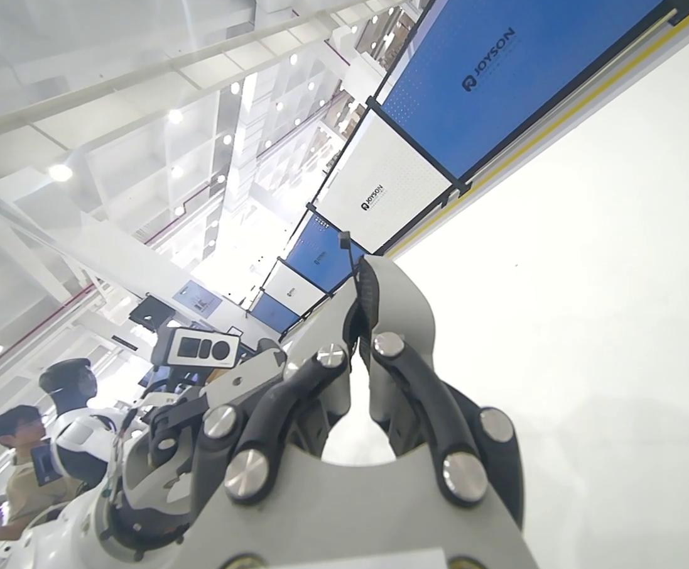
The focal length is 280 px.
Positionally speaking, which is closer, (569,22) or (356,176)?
(569,22)

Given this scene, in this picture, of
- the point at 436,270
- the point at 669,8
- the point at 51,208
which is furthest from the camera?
the point at 51,208

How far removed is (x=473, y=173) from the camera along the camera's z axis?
1866 millimetres

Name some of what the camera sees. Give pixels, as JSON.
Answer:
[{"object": "black zip tie", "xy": [345, 238]}]

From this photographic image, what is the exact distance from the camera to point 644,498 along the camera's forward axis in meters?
0.108

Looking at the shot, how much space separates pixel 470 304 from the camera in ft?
0.980

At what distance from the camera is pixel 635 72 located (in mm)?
1083

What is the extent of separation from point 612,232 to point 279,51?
16.922ft

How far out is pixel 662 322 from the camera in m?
0.136

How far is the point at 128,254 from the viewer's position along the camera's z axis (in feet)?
11.979

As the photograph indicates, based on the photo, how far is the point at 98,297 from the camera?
455.6cm

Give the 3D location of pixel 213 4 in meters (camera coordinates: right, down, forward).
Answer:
(-1.544, -3.415, 3.536)

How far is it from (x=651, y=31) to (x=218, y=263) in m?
5.569

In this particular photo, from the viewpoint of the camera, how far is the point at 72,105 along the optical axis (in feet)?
10.146

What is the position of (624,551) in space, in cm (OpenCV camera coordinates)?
(11.8, 11.2, 10.5)

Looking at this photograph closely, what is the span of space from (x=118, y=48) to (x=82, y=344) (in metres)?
3.924

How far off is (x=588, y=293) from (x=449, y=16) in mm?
1923

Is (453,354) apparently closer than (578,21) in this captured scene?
Yes
